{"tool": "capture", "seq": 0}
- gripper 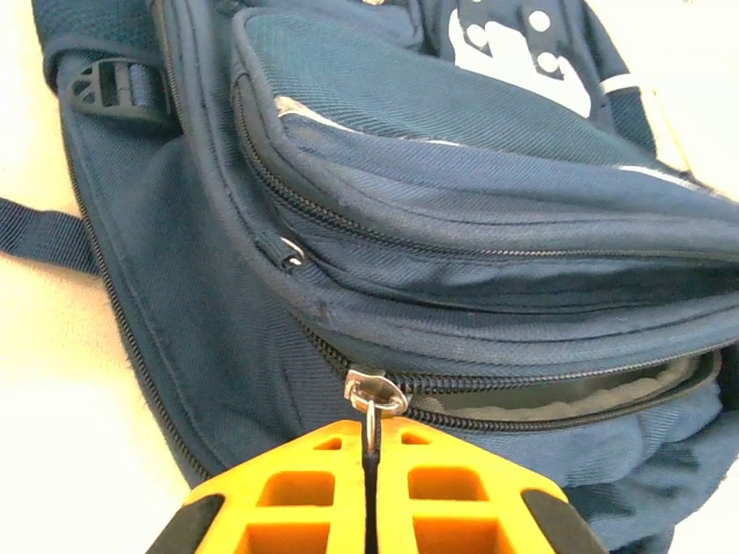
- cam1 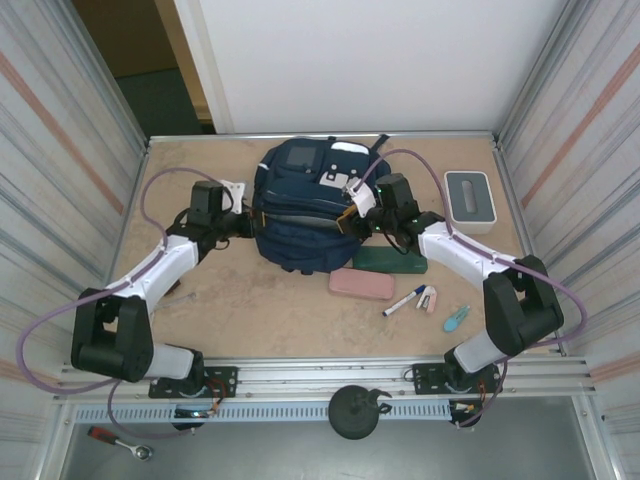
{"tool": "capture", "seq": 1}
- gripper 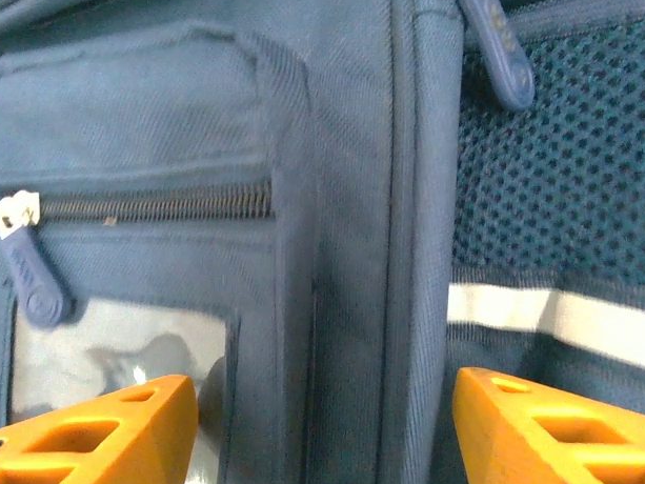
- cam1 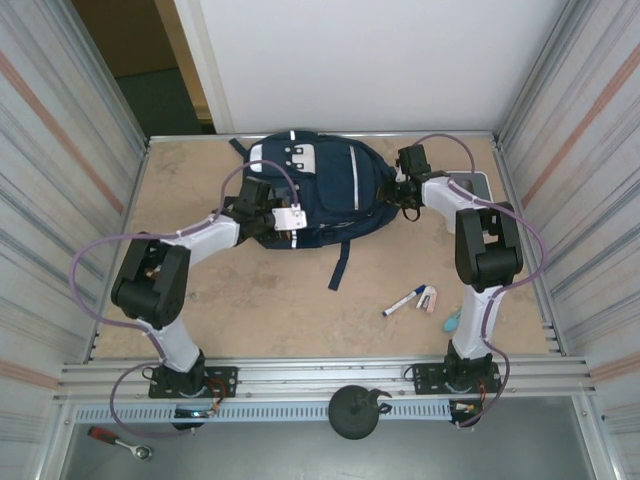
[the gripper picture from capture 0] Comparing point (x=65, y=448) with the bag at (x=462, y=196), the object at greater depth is point (x=65, y=448).
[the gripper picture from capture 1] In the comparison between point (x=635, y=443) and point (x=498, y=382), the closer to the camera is point (x=635, y=443).
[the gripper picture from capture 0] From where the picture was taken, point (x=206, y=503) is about 6.2 cm away.
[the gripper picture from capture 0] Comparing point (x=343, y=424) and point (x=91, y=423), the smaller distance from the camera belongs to point (x=343, y=424).
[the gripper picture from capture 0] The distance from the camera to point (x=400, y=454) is 7.4 cm.
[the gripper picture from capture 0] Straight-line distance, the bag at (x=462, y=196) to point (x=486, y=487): 6.7 cm.
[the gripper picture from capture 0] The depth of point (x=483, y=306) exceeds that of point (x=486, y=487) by 4.7 cm.
